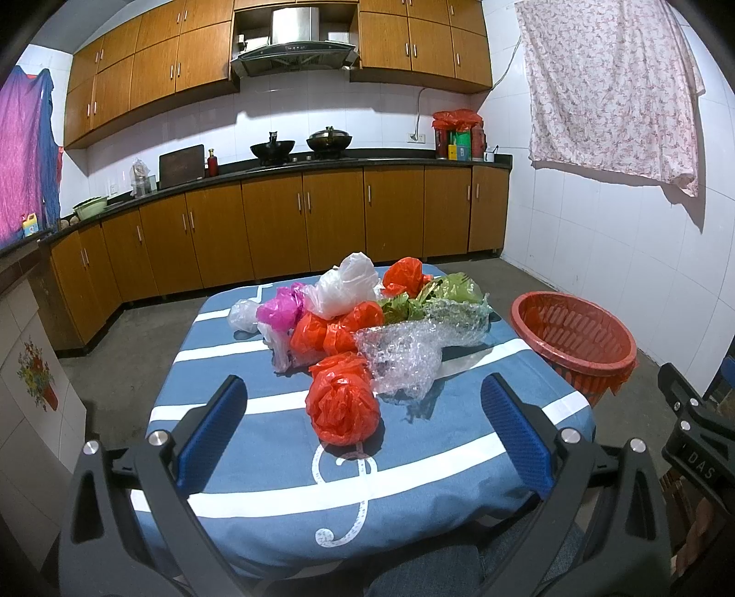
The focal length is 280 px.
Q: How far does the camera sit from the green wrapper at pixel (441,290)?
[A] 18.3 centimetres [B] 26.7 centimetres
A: B
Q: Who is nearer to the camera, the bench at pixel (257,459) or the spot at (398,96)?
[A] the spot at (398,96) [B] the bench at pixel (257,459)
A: B
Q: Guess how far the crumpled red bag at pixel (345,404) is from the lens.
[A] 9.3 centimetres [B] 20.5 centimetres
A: B
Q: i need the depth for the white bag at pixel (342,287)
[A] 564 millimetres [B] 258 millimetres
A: B
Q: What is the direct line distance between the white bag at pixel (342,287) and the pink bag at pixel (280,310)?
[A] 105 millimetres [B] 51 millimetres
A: A
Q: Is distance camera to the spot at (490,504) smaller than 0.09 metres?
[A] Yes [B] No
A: B
